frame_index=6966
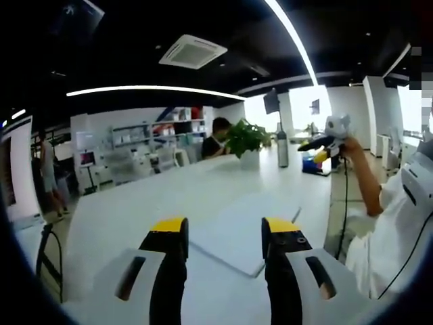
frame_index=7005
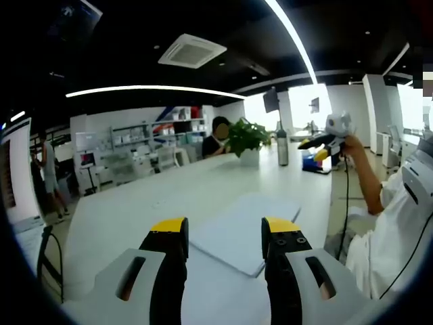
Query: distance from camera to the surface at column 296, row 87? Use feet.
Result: 14.9 feet
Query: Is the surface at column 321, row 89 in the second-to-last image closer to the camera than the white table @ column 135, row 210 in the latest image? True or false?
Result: false
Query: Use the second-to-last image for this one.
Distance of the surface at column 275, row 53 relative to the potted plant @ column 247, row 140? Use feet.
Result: 11.3 feet
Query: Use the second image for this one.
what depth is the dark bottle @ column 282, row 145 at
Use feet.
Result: 2.8 feet
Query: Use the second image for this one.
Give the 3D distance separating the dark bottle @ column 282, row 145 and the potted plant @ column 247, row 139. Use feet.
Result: 0.8 feet
